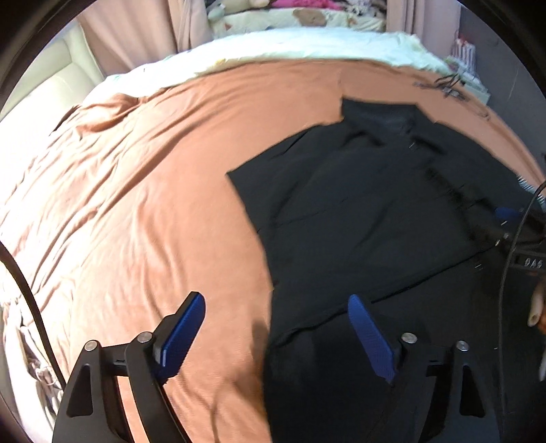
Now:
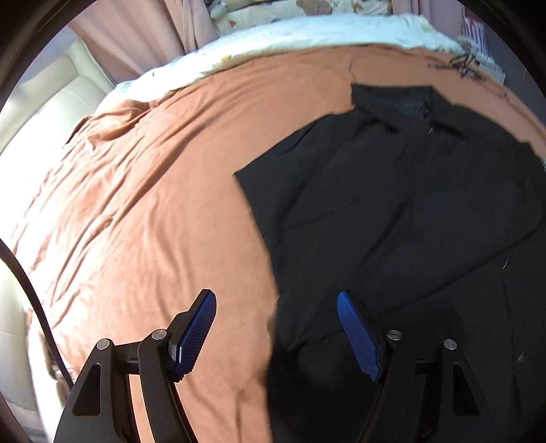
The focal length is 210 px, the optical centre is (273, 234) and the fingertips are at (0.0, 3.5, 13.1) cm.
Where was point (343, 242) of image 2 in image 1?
[331, 238]
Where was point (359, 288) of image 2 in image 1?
[345, 280]
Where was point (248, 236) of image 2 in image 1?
[241, 232]
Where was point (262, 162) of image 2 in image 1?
[255, 164]
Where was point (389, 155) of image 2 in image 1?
[372, 165]
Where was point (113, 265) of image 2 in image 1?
[97, 258]
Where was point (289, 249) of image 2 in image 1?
[282, 244]
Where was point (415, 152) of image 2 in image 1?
[396, 164]
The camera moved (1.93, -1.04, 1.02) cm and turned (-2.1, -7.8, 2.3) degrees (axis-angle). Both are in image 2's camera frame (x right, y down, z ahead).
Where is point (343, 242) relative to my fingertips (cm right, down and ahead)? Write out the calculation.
Match in image 1: (331, 238)
Lens distortion: small
With the camera's turn undone = (331, 238) rotated by (2.1, 7.8, -2.3) degrees = (363, 227)
Parallax in x = 363 - 343 = 20 px
Pixels from centre = 363 - 273 = 90 px
Depth = (focal length * move right - pixels from centre * move ahead) / parallax = (210 * 1.93 - 90 * 1.02) / 20 = (405.3 - 91.8) / 20 = 313.5 / 20 = 15.7 cm
Right of the camera: about 5.4 cm
Down from the camera: about 0.6 cm
Offset = (right, down, depth) - fingertips = (5.4, 0.6, 15.7) - (0.0, 3.5, 13.1) = (5.4, -2.9, 2.6) cm
Between the fingers? no
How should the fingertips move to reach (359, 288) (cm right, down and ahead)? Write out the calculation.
Match in image 1: (345, 280)
Lens distortion: small
With the camera's turn undone = (345, 280) rotated by (2.1, 7.8, -2.3) degrees = (380, 271)
Parallax in x = 380 - 359 = 21 px
Pixels from centre = 380 - 273 = 107 px
Depth = (focal length * move right - pixels from centre * move ahead) / parallax = (210 * 1.93 - 107 * 1.02) / 21 = (405.3 - 109.14) / 21 = 296.16 / 21 = 14.1 cm
Right of the camera: about 6.2 cm
Down from the camera: about 4.0 cm
Offset = (right, down, depth) - fingertips = (6.2, 4.0, 14.1) - (0.0, 3.5, 13.1) = (6.2, 0.5, 1.0) cm
Between the fingers? no
